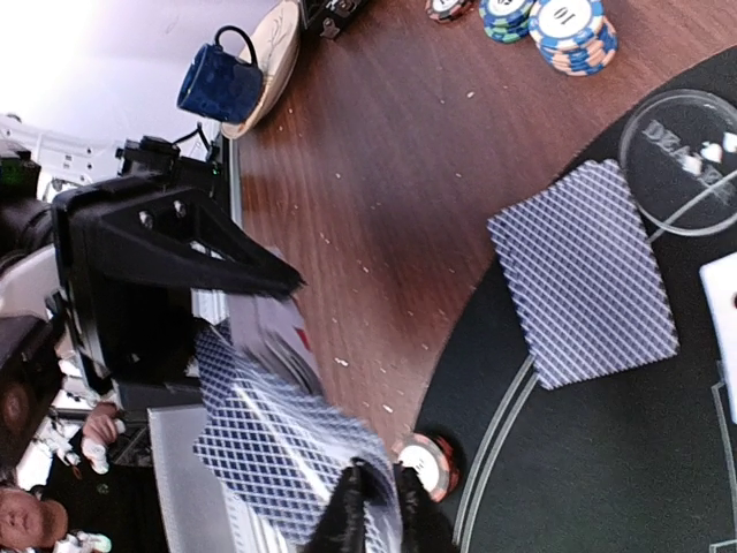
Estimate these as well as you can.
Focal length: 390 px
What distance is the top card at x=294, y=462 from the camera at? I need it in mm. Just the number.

108

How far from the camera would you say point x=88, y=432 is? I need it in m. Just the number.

0.720

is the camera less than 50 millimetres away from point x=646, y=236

no

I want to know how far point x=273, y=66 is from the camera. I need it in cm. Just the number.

41.8

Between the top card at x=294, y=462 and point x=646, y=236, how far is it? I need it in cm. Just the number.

15.2

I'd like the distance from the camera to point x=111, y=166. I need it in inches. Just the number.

15.0

